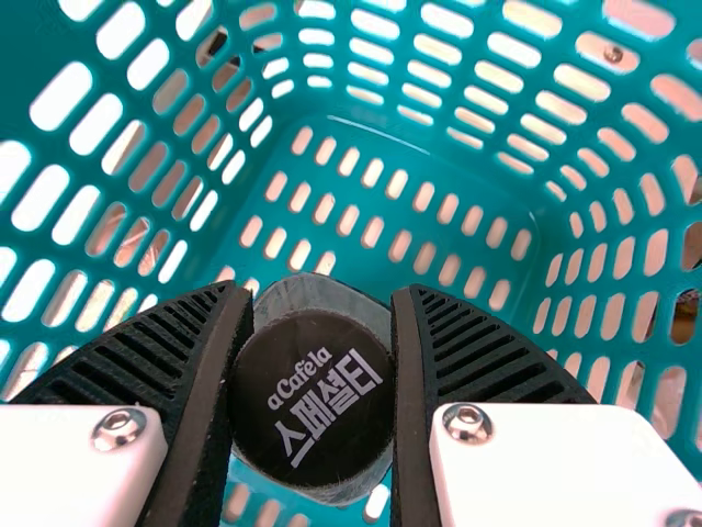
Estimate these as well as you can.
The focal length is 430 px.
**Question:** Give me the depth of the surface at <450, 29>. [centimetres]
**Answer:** 20.2

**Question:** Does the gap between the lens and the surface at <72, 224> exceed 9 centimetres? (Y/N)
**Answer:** Y.

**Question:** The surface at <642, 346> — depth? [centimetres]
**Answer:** 16.7

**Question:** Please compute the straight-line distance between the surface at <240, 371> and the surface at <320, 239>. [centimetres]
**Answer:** 18.9

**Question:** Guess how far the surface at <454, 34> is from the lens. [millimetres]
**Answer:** 204

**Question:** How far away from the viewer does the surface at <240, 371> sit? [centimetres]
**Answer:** 9.7

